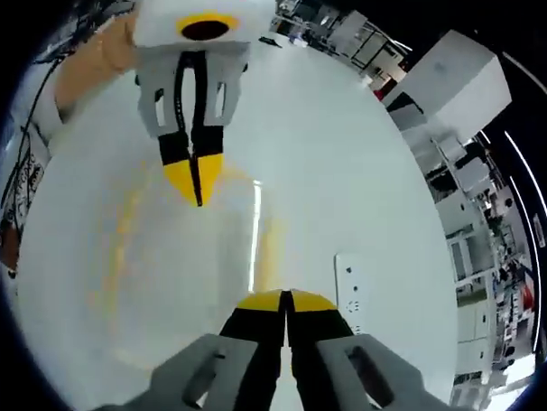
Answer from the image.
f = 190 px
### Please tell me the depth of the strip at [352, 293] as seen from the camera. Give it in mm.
Approx. 264 millimeters

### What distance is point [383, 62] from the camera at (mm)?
Approx. 4148 millimeters

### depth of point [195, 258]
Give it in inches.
Approx. 8.3 inches

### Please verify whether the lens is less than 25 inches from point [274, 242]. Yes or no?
Yes

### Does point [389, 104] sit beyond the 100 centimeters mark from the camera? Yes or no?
Yes

